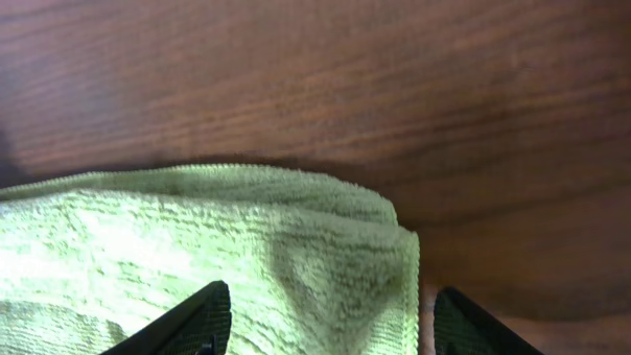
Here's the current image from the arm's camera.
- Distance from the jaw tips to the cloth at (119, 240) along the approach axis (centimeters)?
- about 4.7 cm
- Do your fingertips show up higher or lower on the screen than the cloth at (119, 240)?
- lower
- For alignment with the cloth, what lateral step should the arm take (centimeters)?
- 8.9 cm left
